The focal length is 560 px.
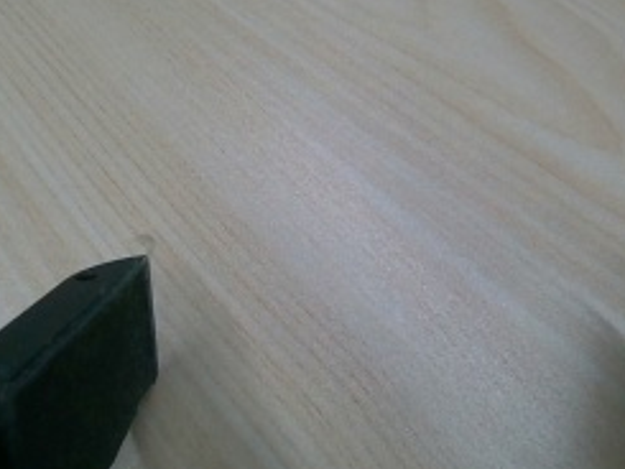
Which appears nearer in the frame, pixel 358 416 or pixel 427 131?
pixel 358 416

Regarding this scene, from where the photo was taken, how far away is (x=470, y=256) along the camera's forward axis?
0.110 m

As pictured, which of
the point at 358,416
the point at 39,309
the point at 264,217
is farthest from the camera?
the point at 264,217

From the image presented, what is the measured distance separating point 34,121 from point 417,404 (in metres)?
0.107

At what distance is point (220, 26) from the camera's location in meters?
0.146

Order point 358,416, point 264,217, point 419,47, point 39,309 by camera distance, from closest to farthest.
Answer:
point 39,309 → point 358,416 → point 264,217 → point 419,47

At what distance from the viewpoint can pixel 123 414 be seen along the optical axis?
0.257ft

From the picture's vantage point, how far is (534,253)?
11.0cm

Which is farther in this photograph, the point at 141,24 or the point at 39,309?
the point at 141,24

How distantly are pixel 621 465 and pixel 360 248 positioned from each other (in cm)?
6.0

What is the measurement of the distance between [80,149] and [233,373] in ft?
0.211

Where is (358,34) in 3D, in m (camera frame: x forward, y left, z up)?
(0.142, -0.012, 0.051)

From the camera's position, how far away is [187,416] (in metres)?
0.098

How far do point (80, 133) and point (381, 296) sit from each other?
79 mm

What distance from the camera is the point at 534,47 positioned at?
0.137 m

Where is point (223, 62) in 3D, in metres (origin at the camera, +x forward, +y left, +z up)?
(0.139, 0.022, 0.043)

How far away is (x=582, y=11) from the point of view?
14.3cm

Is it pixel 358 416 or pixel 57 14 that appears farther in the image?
pixel 57 14

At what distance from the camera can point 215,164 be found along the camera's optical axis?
12.4 cm

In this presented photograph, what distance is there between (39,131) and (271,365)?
79 mm

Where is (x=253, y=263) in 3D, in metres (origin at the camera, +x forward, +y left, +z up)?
(0.112, 0.012, -0.006)

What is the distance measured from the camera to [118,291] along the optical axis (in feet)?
0.241

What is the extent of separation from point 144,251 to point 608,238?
0.312ft
